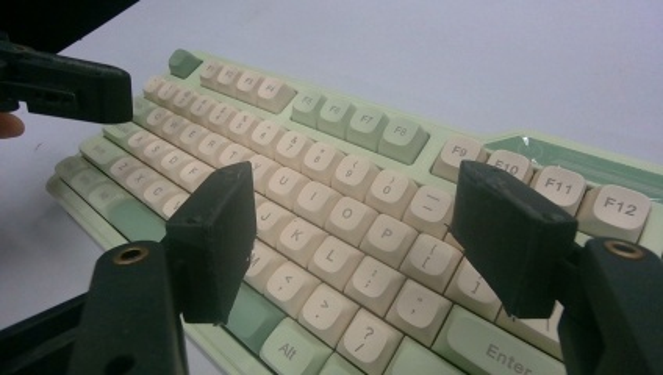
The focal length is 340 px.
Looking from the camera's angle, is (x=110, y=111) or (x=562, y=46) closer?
(x=110, y=111)

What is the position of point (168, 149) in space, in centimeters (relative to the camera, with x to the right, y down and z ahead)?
(-9.6, -2.2, 19.9)

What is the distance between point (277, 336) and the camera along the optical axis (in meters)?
0.124

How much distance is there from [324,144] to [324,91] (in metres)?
0.040

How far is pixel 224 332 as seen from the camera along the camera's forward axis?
13.5cm

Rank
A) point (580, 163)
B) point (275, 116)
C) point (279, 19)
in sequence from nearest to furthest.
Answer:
point (580, 163) → point (275, 116) → point (279, 19)

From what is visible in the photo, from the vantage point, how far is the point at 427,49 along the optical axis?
249 millimetres

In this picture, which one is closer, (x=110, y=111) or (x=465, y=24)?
(x=110, y=111)

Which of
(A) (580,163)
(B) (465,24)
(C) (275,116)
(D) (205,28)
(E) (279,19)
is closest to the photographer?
(A) (580,163)

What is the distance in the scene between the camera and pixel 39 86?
0.480 feet

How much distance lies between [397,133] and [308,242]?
0.064 metres

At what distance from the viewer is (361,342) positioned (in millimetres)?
116

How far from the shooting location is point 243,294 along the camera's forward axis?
13.9cm

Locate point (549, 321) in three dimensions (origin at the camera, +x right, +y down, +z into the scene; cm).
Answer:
(6.9, 4.2, 10.6)

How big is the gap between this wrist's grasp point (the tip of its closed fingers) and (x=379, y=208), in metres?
0.035

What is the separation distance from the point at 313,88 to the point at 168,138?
9.5cm

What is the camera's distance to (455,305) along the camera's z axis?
119 mm

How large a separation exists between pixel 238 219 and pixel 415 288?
2.88 inches

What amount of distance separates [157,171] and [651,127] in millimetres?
267

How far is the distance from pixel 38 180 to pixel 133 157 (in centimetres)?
11.0

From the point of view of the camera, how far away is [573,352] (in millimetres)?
64

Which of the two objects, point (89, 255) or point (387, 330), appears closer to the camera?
point (387, 330)

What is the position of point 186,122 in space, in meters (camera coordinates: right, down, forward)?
(-0.088, -0.039, 0.207)

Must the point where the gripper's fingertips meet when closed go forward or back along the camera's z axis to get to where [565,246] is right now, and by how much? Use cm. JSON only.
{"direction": "back", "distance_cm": 4.4}

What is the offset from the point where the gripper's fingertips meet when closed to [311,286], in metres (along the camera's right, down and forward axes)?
(-0.016, 0.032, 0.021)

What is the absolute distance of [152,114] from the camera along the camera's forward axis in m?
0.220

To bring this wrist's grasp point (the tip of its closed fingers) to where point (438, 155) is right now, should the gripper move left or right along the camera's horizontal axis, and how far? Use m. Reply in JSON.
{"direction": "right", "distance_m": 0.038}
